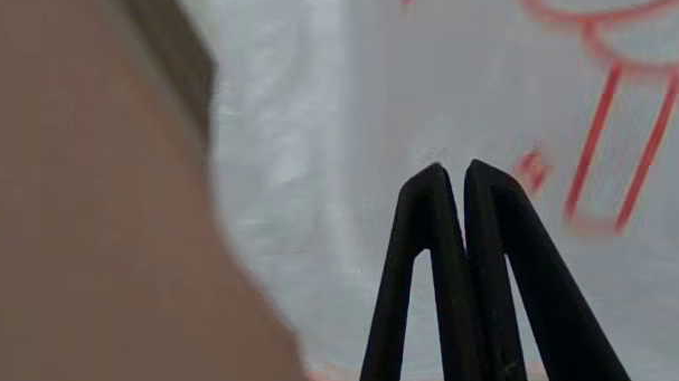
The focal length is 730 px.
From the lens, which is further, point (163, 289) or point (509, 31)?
point (163, 289)

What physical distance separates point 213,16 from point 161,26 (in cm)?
2.9

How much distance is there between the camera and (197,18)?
1.341ft

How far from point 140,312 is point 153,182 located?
7.0cm

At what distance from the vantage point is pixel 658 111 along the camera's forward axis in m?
0.282

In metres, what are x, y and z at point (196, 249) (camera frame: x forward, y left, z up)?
(0.418, 0.080, -0.034)

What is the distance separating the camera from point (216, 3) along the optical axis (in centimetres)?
39.3

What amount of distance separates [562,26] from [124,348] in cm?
26.1

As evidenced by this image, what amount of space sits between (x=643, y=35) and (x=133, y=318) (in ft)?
0.914

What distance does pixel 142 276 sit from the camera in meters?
0.389

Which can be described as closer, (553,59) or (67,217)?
(553,59)

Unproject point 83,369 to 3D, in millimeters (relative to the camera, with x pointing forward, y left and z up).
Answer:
(356, 122, -86)

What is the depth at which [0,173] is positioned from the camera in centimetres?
34.1

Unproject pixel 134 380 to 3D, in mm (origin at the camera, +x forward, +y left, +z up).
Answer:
(376, 104, -97)

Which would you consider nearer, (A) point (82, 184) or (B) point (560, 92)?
(B) point (560, 92)

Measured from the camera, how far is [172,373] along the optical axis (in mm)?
394

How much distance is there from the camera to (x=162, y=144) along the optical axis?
1.346ft

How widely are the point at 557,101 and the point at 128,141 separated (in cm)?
22.4

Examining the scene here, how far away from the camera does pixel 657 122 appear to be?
0.280 metres

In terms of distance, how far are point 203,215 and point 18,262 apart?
109 mm

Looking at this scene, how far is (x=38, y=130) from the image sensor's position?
357 mm
